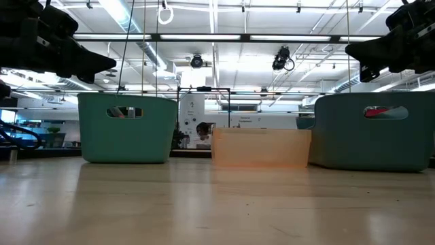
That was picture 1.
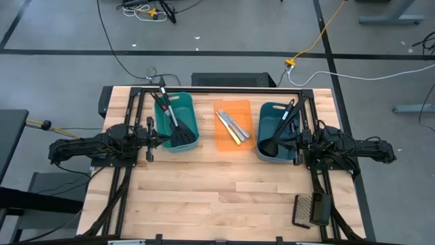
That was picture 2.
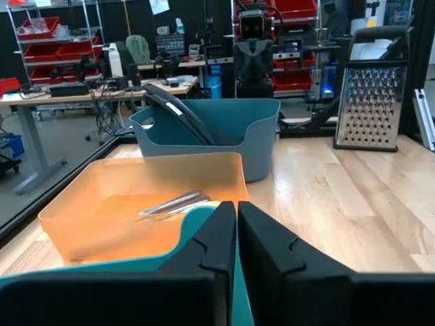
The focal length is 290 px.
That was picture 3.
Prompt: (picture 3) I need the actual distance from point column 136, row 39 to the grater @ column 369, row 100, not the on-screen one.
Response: ~429 cm

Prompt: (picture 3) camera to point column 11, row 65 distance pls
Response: ~480 cm

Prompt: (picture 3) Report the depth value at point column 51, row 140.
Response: ~383 cm

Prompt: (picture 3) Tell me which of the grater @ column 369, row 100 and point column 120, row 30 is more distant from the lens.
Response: point column 120, row 30

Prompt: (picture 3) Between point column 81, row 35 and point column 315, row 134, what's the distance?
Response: ~498 cm

